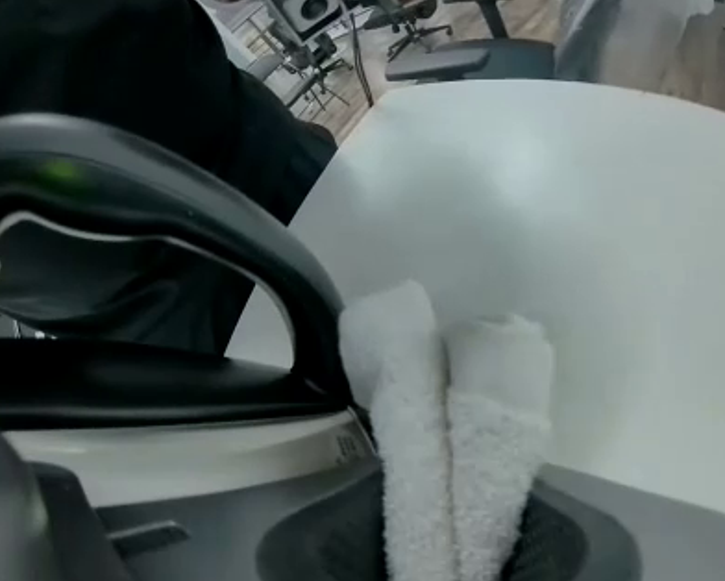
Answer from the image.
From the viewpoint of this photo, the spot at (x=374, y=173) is 24 centimeters away.
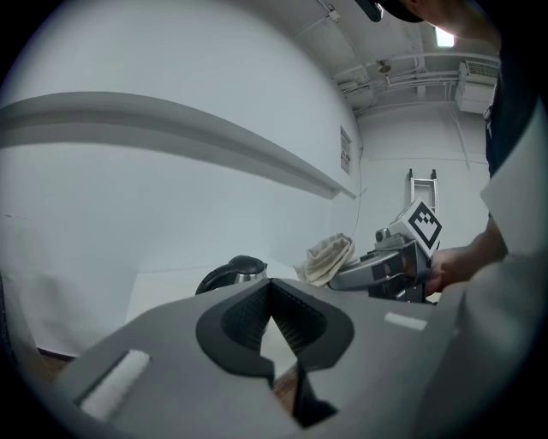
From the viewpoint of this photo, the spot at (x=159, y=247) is 46 centimeters away.
